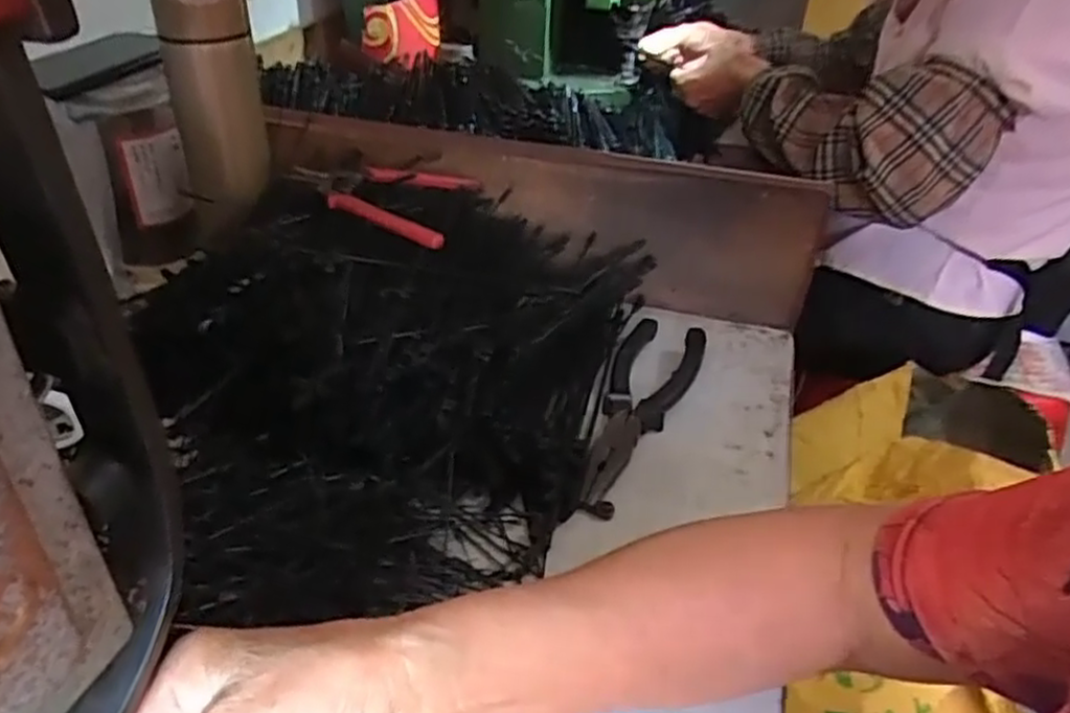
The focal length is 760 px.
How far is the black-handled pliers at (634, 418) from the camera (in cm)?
49.7
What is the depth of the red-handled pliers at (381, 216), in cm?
55.9
